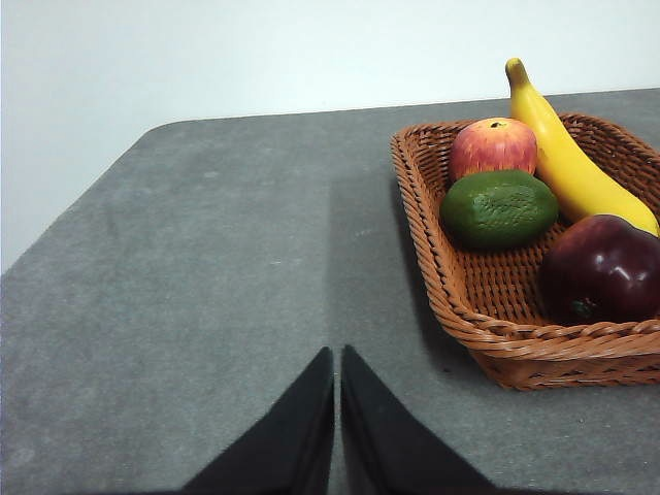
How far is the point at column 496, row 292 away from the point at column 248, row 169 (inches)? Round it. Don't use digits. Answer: Thirteen inches
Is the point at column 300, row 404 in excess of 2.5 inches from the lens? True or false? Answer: True
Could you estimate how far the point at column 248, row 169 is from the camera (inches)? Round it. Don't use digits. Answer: Twenty-one inches
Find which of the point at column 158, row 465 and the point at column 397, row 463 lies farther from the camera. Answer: The point at column 158, row 465
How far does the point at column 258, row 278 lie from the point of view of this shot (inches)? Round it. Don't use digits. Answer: Fourteen inches
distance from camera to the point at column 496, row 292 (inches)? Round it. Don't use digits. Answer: Twelve inches
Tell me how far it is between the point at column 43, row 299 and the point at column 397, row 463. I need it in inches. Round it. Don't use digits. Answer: Fourteen inches
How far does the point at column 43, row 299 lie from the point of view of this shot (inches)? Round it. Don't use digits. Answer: Fourteen inches
